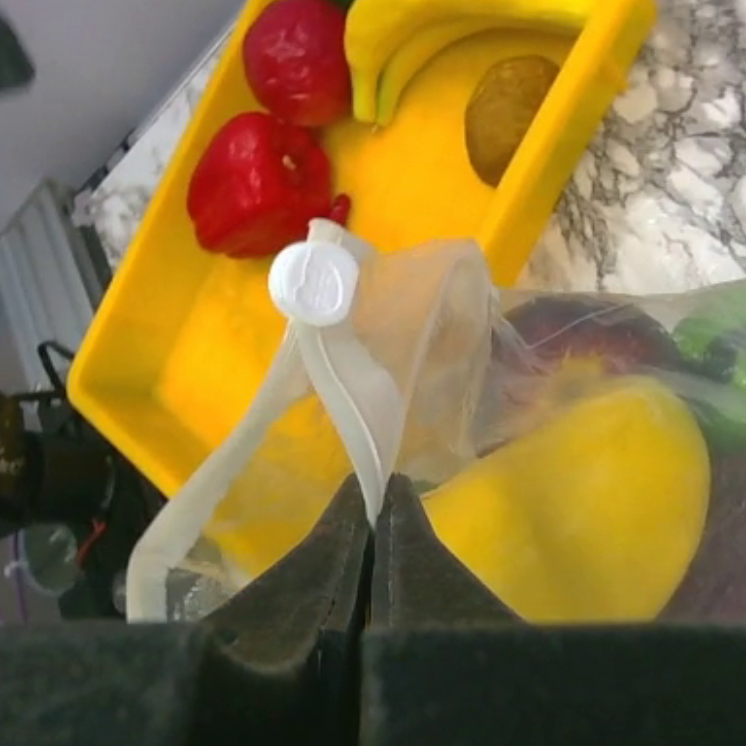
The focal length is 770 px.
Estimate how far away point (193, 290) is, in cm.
53.0
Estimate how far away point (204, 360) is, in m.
0.52
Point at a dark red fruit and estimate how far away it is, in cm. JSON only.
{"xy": [298, 72], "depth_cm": 44.2}
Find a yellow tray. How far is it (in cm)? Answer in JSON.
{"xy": [181, 342], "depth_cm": 53.8}
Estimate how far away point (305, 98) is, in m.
0.45
